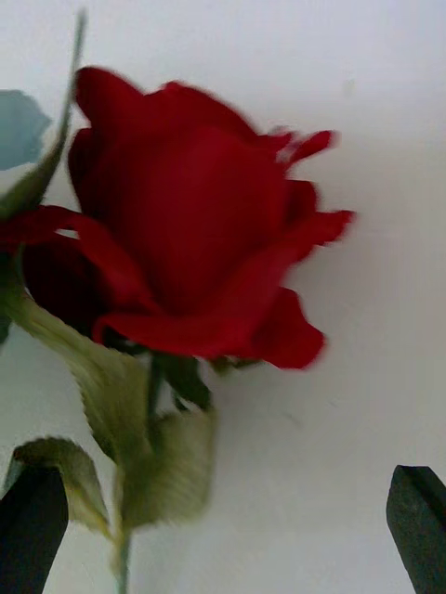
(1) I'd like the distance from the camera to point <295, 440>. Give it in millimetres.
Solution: Close to 135 millimetres.
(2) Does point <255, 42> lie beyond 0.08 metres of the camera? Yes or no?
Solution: yes
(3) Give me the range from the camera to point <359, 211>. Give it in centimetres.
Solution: Approximately 12.8 centimetres.
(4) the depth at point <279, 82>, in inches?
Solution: 5.0 inches.
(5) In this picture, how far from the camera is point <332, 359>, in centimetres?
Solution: About 13.2 centimetres.
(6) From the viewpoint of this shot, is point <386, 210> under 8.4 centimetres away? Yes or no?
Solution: no
